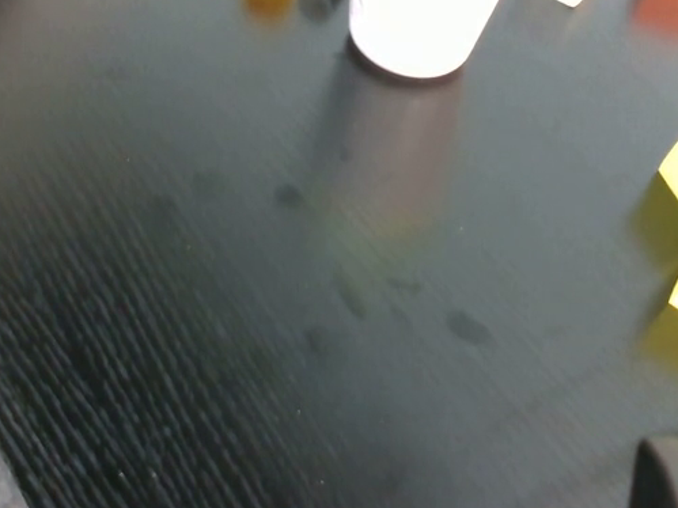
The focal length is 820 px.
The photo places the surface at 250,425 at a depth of 27.2 centimetres.
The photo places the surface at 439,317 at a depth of 31.1 centimetres.
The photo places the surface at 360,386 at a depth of 28.7 centimetres.
